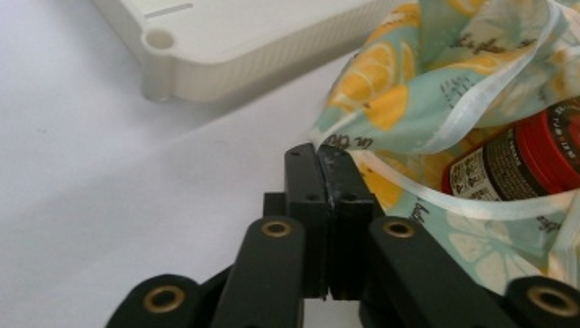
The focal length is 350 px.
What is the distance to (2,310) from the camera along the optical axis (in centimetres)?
12.6

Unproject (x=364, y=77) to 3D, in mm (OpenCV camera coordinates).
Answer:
(27, -31, 128)

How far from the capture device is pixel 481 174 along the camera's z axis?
20.3cm

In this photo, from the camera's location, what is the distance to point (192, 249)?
0.161m

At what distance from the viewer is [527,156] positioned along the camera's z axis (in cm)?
18.5

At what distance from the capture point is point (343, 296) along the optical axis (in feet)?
0.278

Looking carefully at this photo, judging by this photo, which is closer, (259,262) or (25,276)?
(259,262)

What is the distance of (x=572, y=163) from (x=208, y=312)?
188mm

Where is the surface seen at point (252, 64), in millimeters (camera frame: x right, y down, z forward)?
(-21, -56, 196)

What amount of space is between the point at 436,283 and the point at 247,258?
0.032m

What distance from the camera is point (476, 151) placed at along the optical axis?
0.682 ft

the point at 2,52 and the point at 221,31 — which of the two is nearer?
the point at 2,52

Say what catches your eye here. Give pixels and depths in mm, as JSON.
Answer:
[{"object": "red lid", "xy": [532, 158], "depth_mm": 183}, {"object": "pale ribbon", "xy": [462, 207], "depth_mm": 183}]

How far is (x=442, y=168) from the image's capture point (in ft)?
0.727

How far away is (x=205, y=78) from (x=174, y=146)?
1.52 inches

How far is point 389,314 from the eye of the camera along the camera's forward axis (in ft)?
0.232

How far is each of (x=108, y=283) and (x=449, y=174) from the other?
0.193 m
